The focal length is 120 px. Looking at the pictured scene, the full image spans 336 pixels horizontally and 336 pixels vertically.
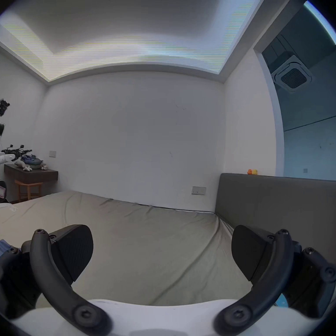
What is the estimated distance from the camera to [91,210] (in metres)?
0.964

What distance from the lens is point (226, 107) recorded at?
1474 mm

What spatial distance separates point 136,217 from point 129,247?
46.8cm

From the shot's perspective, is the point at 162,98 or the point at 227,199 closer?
the point at 227,199

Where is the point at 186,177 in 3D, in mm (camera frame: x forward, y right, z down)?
(1469, 223, 116)

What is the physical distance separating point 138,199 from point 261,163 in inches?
52.38

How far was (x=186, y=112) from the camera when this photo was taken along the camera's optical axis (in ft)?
4.844

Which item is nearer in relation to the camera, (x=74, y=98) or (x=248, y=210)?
(x=248, y=210)

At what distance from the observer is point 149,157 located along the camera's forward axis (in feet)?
4.741

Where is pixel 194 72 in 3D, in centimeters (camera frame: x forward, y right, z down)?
(140.7, 40.4, -135.8)

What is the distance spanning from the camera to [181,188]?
1.465m

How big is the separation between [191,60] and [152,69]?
579mm

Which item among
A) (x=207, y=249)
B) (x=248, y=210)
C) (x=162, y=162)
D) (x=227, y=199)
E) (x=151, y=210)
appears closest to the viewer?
(x=207, y=249)

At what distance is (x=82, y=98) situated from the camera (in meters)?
1.384

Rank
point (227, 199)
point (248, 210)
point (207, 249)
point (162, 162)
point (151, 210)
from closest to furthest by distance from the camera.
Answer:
point (207, 249), point (248, 210), point (227, 199), point (151, 210), point (162, 162)

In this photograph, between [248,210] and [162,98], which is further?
[162,98]

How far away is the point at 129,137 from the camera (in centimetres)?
143.1

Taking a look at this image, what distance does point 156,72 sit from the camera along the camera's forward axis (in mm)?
1464

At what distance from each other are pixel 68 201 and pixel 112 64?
6.258ft

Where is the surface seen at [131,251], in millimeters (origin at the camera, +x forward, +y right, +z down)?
(567, -197, 459)

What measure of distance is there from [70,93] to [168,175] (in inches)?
81.00

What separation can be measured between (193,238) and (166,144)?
1047 mm

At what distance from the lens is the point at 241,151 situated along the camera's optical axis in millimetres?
1117
